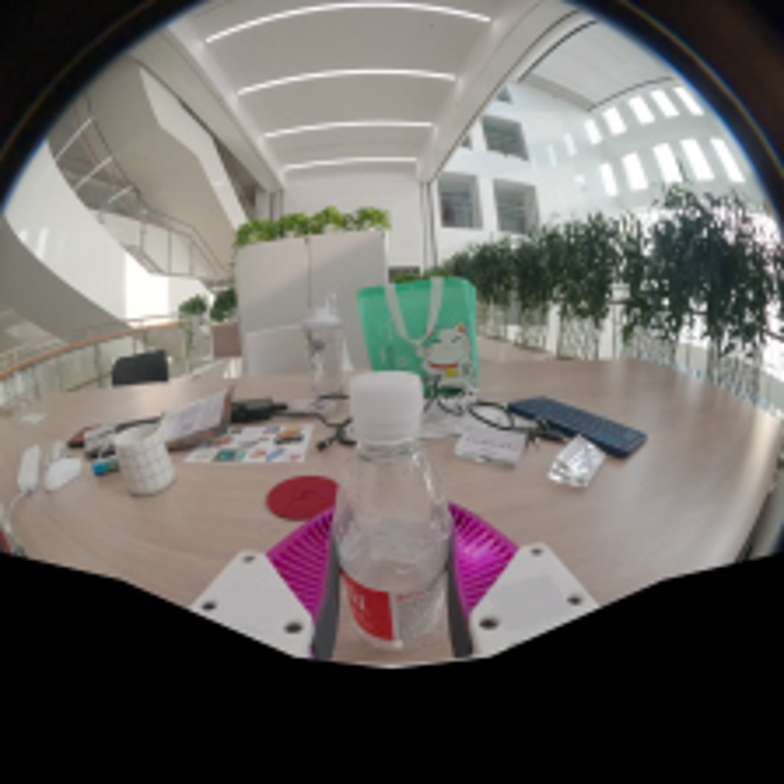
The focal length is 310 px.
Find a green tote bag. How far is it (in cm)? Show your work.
Location: (425, 327)
Edges: (364, 337), (475, 331)
Apparent size = sqrt((475 - 364)^2 + (337 - 331)^2) = 111 px
Real size ≈ 24.2 cm
Distance from the camera = focal length * real size / apparent size = 310 * 24.2 / 111 = 67.6 cm
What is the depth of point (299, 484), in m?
0.351
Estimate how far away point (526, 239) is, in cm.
294.4
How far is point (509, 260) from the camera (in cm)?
333.5
